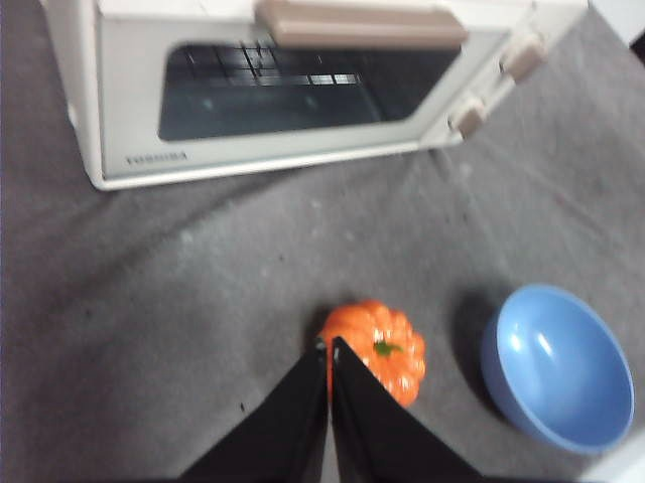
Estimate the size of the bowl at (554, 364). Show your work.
Actual span ≈ 13.5 cm
Edge pixels: (498, 312), (622, 436)
Span in the image = √((622 - 498)² + (436 - 312)²) = 175 px
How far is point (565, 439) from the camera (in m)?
0.369
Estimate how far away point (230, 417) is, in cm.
31.3
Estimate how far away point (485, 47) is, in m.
0.365
